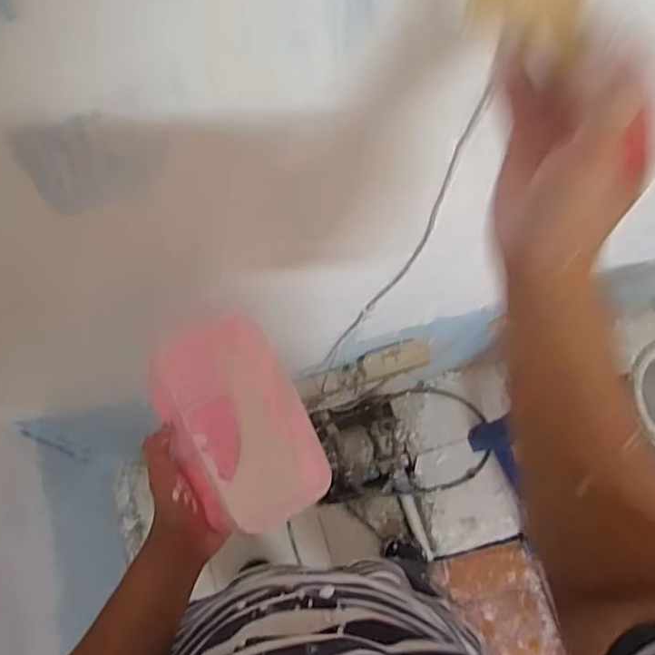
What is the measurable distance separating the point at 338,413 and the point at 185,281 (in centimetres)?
85.5

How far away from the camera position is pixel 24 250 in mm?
650

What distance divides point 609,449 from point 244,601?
29.9 cm

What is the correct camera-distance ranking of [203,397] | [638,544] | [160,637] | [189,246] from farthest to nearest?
[189,246], [203,397], [160,637], [638,544]

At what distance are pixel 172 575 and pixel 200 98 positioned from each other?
390 millimetres

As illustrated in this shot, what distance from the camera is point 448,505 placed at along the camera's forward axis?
1.527 m

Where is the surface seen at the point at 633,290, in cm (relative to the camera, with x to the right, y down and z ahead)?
(67.3, -8.0, 140.0)

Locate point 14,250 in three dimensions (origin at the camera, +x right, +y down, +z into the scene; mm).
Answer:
(-357, -88, 639)

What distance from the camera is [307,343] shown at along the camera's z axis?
3.543ft

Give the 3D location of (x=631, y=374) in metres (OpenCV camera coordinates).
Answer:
(0.492, 0.078, 1.025)

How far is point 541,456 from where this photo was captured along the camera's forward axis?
400 millimetres

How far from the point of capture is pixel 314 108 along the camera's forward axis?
1.610ft

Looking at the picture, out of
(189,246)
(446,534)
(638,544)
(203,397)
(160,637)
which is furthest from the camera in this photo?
(446,534)

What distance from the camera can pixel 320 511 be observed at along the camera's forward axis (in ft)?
4.895

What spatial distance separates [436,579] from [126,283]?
1119 mm

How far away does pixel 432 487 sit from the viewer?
155.1 cm

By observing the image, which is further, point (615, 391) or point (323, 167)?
point (323, 167)

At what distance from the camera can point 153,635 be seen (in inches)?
18.35

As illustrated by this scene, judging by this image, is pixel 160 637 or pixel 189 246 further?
pixel 189 246

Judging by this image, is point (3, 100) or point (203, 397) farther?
point (203, 397)

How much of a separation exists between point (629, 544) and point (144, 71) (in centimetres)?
42.9

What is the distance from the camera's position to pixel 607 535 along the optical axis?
36.7 cm

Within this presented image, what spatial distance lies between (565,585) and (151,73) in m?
0.435
